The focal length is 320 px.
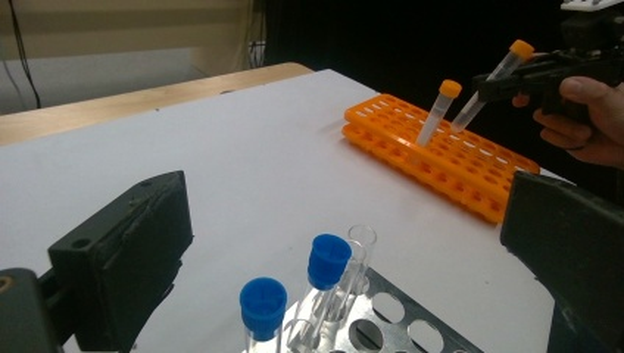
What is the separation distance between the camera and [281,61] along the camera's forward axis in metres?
1.539

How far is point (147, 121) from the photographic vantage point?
41.1 centimetres

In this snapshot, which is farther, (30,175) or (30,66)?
(30,66)

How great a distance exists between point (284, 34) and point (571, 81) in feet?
4.434

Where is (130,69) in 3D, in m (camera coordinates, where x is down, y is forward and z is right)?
(-0.677, 2.009, -1.151)

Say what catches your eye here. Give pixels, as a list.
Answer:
- uncapped clear tube (359, 239)

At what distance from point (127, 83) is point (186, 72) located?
0.397 metres

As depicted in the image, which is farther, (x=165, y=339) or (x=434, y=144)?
(x=434, y=144)

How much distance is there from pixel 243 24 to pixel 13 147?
5.586 ft

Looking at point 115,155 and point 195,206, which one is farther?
point 115,155

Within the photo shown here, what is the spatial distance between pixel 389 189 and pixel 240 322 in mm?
239

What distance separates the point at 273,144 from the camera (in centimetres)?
42.5

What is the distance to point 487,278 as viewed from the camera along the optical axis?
0.309m

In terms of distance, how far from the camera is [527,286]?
31.1 centimetres

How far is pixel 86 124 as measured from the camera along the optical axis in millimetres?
412

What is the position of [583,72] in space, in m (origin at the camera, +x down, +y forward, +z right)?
(-0.103, 0.313, 0.268)

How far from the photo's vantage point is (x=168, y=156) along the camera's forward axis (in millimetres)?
362

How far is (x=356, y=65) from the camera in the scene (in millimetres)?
1378
